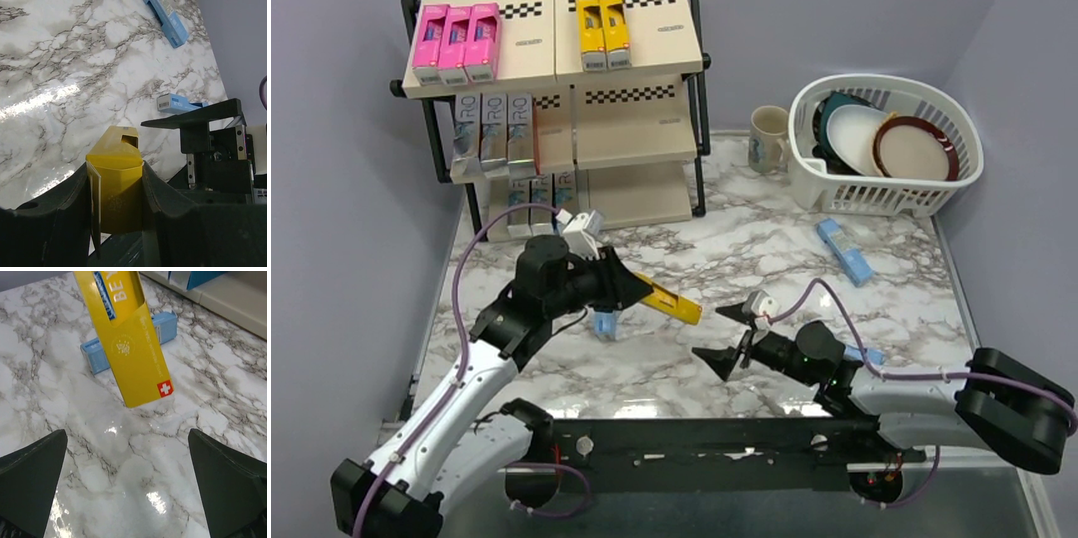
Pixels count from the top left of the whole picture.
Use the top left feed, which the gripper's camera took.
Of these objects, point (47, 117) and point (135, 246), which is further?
point (135, 246)

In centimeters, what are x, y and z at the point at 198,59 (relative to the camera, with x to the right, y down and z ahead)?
(19.1, -21.5, 64.2)

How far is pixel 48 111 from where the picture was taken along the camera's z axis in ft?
1.067

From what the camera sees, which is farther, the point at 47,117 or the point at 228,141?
the point at 47,117

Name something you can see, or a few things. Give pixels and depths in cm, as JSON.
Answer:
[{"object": "carton", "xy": [115, 150], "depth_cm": 12.7}]

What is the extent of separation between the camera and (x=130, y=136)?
0.534ft

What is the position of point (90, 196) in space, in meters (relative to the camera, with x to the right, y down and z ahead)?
(-0.021, 0.030, 0.102)

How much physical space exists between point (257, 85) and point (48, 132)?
2.196ft

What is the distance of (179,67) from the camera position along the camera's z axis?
0.569 meters

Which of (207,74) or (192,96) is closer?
(192,96)

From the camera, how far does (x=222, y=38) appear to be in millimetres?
715

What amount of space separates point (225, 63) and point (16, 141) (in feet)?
2.270

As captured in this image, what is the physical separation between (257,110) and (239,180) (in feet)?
1.883

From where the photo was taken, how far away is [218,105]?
275mm

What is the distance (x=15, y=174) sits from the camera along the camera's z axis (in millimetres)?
284

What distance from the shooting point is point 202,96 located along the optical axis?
62.9 cm

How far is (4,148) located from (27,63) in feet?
0.416

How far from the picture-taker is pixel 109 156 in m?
0.117
